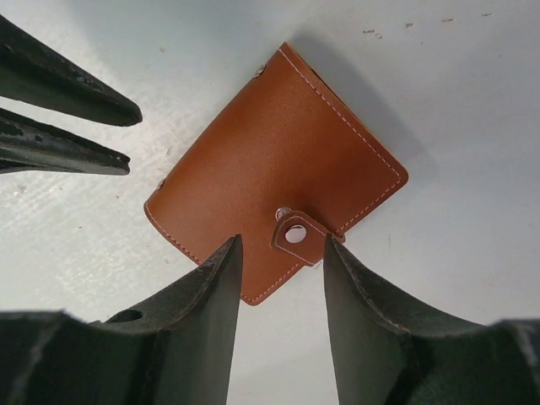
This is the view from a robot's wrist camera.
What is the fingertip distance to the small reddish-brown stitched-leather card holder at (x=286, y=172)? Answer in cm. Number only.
3.1
